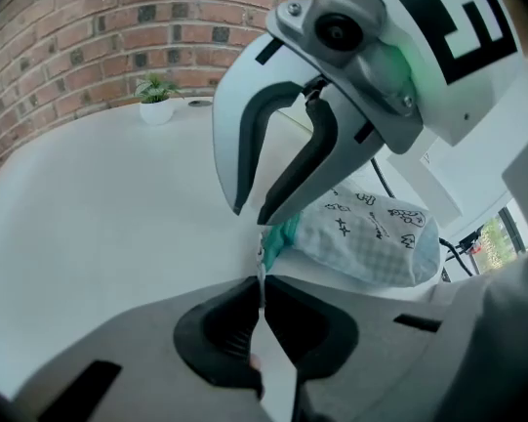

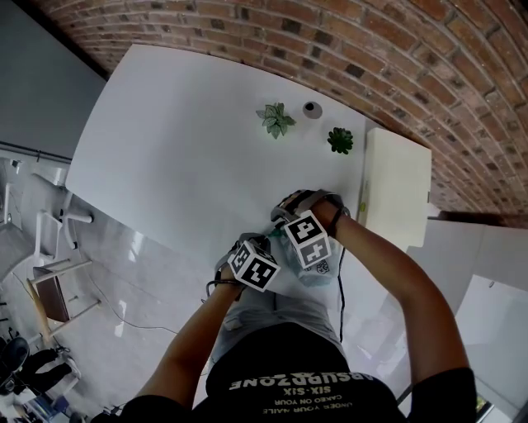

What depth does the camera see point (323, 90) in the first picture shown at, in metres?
0.07 metres
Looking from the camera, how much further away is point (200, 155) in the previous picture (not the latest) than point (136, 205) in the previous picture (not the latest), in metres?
0.06 metres
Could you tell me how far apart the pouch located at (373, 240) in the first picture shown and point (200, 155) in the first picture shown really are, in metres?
0.22 metres
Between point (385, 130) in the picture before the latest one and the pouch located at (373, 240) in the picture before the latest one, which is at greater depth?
the pouch located at (373, 240) in the picture before the latest one
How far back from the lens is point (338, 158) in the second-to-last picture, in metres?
0.09 metres
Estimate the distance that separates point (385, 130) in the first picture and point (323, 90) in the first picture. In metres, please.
0.05 metres
